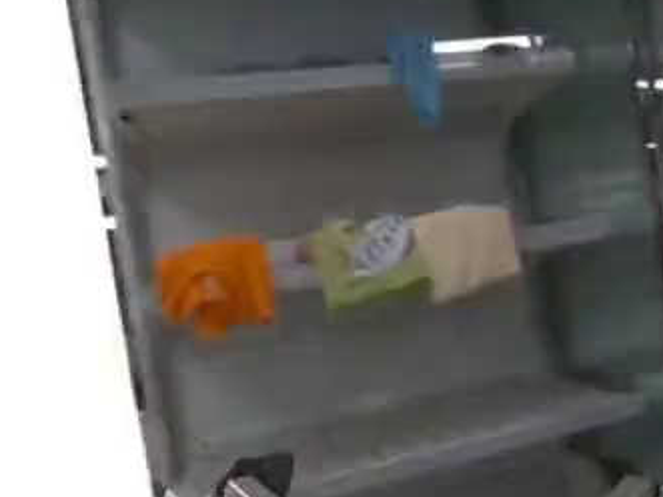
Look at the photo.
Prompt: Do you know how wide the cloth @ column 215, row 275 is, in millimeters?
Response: 182 millimeters.

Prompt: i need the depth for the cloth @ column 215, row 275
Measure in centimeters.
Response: 107.3 centimeters.

